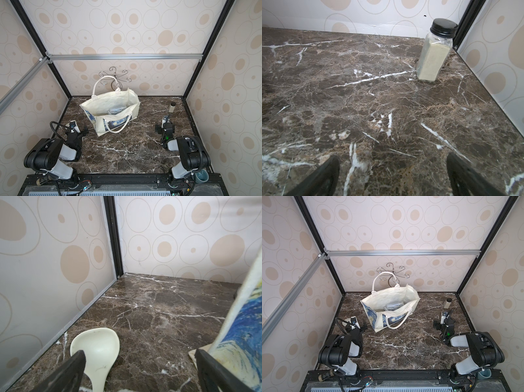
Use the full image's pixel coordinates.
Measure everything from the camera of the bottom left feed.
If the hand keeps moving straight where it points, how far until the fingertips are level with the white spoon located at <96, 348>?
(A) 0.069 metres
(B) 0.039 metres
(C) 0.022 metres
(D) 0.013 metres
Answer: A
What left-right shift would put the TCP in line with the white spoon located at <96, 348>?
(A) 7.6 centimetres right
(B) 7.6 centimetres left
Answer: B
